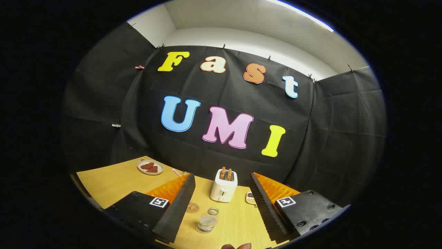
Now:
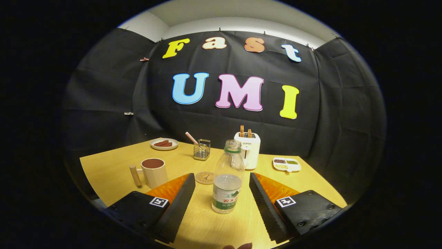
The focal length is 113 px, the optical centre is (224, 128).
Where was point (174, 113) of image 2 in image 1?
[160, 136]
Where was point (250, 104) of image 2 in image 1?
[235, 142]
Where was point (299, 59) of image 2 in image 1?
[296, 95]
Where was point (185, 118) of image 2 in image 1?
[171, 143]
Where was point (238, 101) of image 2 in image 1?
[224, 137]
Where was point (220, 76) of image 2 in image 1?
[211, 109]
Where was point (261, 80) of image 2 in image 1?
[251, 118]
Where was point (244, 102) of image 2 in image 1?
[230, 139]
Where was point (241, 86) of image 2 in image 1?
[229, 123]
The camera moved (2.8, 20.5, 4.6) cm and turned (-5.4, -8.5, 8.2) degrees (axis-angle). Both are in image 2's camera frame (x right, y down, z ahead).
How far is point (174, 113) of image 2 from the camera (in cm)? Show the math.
Match in image 1: (160, 136)
Lens distortion: too large to triangulate
Depth by eye ~ 86.8 cm
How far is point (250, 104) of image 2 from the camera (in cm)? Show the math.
Match in image 1: (235, 142)
Lens distortion: too large to triangulate
Depth by eye ~ 77.5 cm
